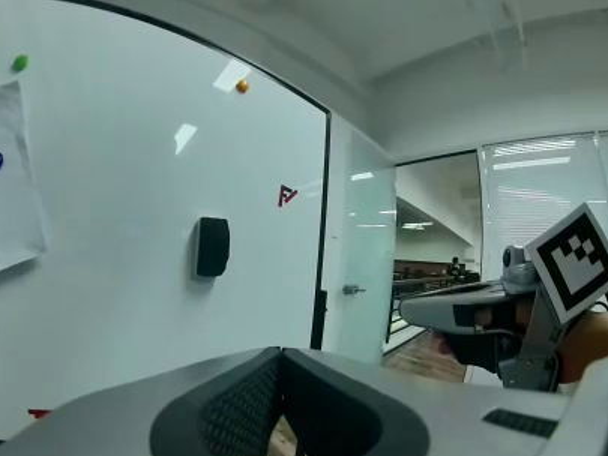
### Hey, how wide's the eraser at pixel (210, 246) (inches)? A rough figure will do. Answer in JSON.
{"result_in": 3}

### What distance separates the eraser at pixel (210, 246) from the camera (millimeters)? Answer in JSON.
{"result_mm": 416}

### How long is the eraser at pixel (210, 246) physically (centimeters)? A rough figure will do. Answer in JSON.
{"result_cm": 12}

